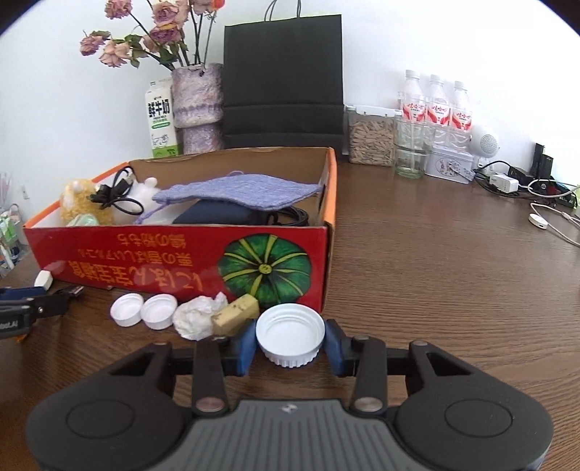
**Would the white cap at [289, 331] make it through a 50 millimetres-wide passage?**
yes

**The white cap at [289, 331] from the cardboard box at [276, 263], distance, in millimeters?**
42 millimetres

